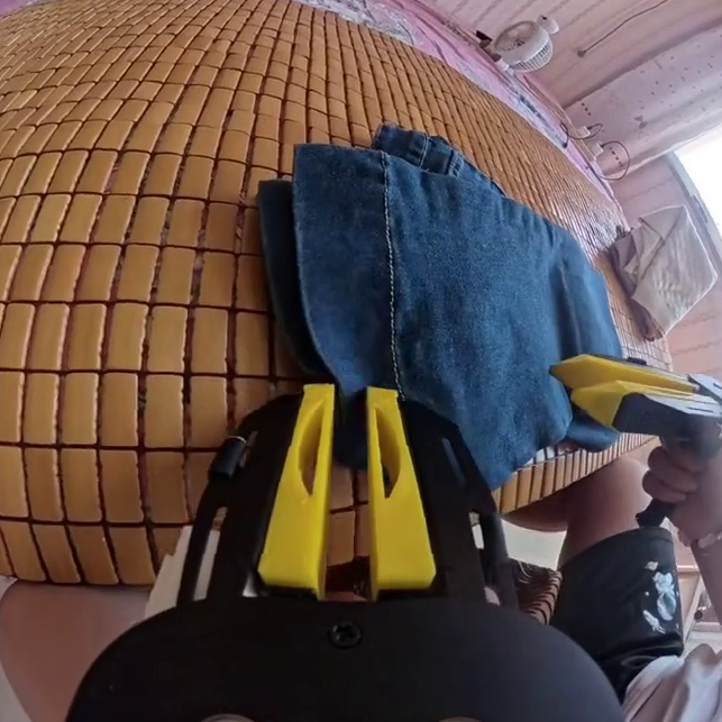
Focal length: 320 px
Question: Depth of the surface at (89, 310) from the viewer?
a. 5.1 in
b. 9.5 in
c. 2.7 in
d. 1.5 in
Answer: a. 5.1 in

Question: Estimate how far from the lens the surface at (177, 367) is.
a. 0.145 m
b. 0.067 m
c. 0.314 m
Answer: a. 0.145 m

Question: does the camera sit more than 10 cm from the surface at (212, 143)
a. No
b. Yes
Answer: b. Yes

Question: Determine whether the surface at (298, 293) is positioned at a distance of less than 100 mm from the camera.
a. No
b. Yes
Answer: a. No

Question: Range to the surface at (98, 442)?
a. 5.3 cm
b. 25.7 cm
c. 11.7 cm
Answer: c. 11.7 cm

